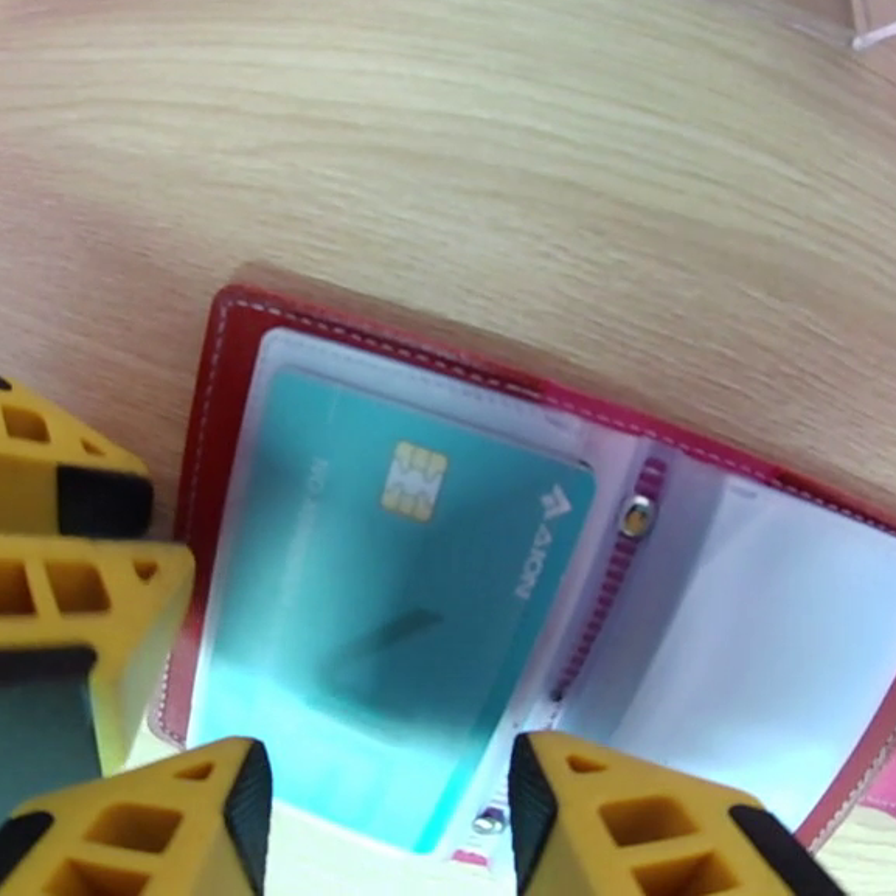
Question: The card holder at (733,625) lands on which side, left or right, if the image is flipped top-to-bottom? Answer in JSON.
Answer: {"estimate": "right"}

Question: Using the usual image convention with the origin at the top-left corner, which has a greater row index: the teal credit card at (396,550) or the red wallet? Answer in JSON.
Answer: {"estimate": "the teal credit card"}

Question: Say someone nudges the red wallet straight toward the middle of the picture. Would it slide left or right? Answer in JSON.
Answer: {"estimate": "right"}

Question: Sweeping sideways from the photo's centre, which direction gets you to the red wallet before you hit the edge, left or right? Answer in JSON.
Answer: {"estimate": "left"}

